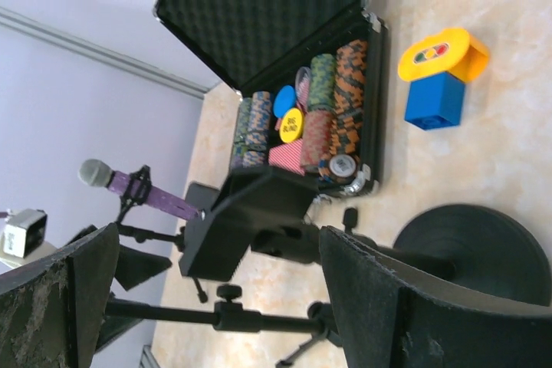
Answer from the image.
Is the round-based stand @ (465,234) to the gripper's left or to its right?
My answer: right.
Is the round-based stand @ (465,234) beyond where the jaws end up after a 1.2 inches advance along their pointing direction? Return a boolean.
true
